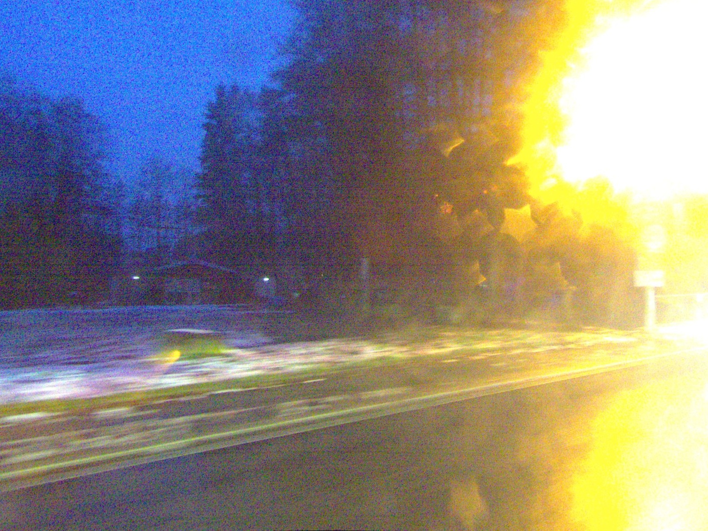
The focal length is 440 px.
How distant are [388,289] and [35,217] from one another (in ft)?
102

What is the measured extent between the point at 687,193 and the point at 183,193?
42818mm

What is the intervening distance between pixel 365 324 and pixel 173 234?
4693 centimetres

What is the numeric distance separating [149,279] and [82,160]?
1373 cm

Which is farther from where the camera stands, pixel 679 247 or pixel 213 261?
pixel 213 261

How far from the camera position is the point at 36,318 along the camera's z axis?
1588 cm

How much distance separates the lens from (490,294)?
50.8 feet

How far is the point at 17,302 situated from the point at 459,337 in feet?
126

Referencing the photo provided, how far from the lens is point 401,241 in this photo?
29642 millimetres

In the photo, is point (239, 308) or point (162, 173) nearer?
point (239, 308)

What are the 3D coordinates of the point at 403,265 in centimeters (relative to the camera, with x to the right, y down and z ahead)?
(335, 1, 3015)

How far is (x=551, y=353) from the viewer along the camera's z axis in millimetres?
8353

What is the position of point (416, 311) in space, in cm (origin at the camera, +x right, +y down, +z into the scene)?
(291, 207, 2071)

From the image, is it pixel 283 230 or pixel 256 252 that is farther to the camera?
pixel 256 252

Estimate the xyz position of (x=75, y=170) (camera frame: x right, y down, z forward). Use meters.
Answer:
(-24.33, -7.96, 36.90)

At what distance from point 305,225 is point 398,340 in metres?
19.3

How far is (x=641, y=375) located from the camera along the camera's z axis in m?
12.5

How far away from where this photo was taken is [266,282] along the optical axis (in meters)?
41.4

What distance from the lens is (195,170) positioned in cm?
4164

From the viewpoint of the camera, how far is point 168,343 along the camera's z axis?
710 cm

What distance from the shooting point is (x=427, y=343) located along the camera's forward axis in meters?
8.44

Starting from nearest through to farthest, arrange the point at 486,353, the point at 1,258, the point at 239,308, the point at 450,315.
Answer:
1. the point at 486,353
2. the point at 450,315
3. the point at 239,308
4. the point at 1,258

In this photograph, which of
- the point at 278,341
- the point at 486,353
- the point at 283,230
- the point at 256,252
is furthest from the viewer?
the point at 256,252
